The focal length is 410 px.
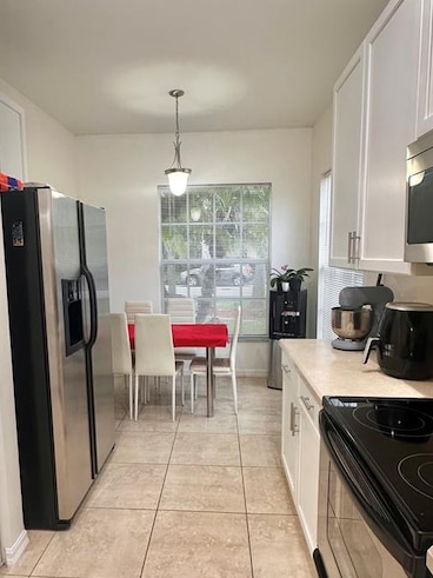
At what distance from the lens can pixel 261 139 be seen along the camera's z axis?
15.8 feet

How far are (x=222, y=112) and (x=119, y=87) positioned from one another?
3.68 ft

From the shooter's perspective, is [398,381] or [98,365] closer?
[398,381]

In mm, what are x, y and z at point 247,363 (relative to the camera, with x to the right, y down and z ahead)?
(360, 911, 5028)

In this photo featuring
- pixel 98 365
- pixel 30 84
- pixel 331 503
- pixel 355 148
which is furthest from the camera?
pixel 30 84

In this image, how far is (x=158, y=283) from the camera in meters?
4.97

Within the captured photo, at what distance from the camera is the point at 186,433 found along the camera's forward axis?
3378 millimetres

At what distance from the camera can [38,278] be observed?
198 cm

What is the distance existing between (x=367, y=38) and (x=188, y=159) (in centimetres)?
303

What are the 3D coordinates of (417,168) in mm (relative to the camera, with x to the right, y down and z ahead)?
(656, -392, 1429)

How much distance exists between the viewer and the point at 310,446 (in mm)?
1905

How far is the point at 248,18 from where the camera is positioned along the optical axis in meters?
2.54

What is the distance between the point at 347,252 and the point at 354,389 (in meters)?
0.82

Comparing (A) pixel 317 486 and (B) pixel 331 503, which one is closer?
(B) pixel 331 503

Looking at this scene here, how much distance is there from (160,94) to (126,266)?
2014mm

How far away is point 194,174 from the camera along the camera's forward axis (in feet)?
15.8

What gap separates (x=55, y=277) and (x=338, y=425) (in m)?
1.47

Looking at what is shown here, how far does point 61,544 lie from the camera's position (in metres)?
2.04

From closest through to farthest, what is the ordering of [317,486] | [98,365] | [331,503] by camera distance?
[331,503], [317,486], [98,365]

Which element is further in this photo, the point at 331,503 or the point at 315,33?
the point at 315,33

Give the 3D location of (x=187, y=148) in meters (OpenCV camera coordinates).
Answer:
(-0.35, -1.60, 4.82)

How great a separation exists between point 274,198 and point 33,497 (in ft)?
12.6

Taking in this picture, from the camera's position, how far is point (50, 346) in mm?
2034
